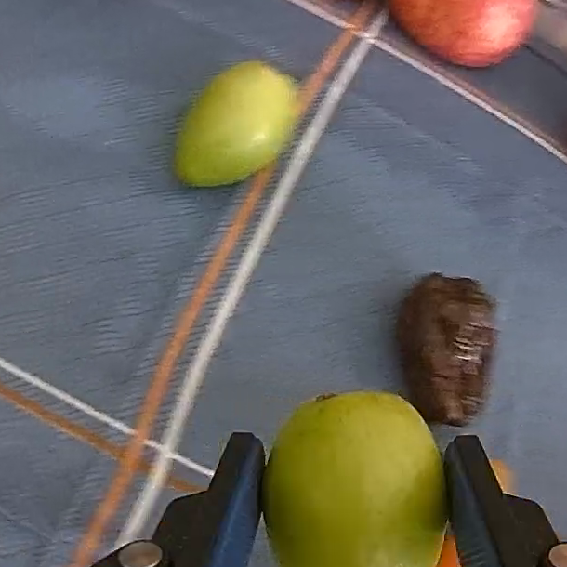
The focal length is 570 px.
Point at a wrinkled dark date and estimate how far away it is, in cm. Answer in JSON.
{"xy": [448, 333], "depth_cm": 19.7}
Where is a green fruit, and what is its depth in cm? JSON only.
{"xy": [355, 480], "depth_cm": 9.9}
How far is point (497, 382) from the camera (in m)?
0.223
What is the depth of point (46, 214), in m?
0.182
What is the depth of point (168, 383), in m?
0.178
